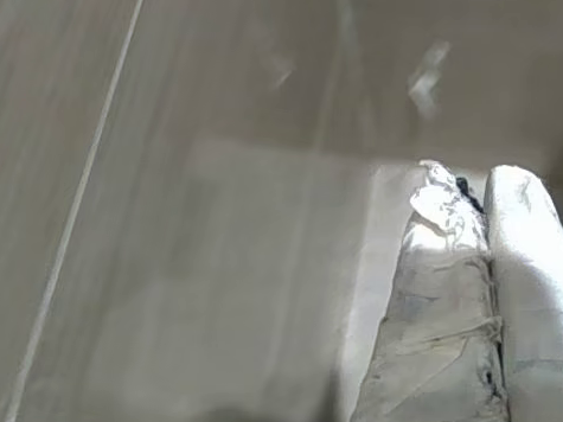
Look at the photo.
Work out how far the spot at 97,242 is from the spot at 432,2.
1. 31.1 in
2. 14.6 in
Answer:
2. 14.6 in
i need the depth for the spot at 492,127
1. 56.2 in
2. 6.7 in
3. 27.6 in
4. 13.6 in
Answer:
3. 27.6 in
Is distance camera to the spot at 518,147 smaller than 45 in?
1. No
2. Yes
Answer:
2. Yes
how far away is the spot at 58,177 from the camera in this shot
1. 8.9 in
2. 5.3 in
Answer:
1. 8.9 in
